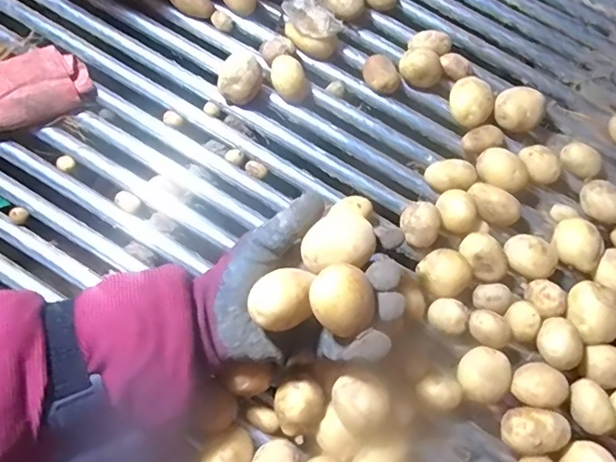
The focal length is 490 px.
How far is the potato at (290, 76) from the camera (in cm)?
50.6
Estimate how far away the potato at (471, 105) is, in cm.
51.7
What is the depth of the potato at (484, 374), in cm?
43.6
